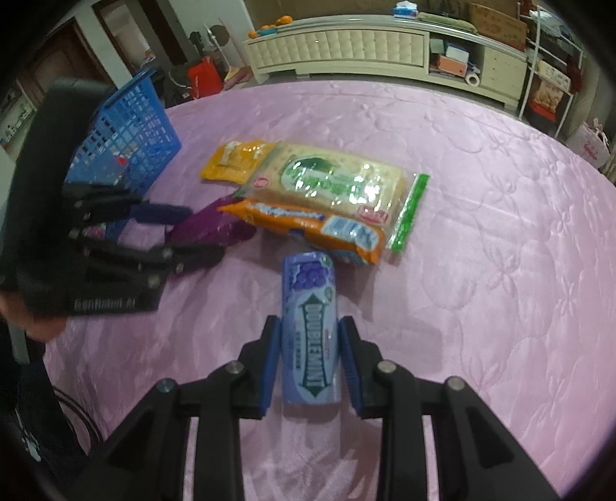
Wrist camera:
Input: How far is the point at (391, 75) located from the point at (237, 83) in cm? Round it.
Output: 109 cm
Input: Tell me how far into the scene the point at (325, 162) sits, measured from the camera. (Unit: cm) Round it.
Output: 14 cm
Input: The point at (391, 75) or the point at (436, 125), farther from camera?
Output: the point at (391, 75)
